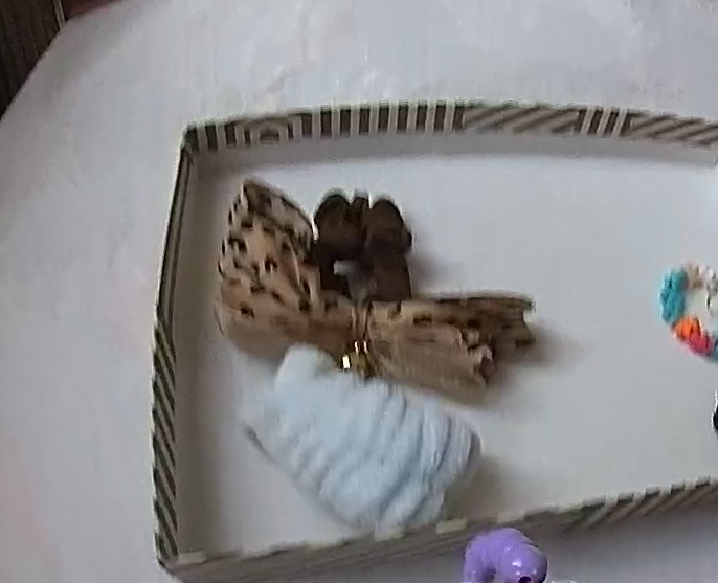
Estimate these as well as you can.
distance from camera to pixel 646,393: 26.4 centimeters
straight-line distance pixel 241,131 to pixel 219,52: 11.2 centimeters
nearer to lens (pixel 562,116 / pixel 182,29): Pixel 562,116
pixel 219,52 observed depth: 40.9 centimeters
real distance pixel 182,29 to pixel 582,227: 30.4 centimeters
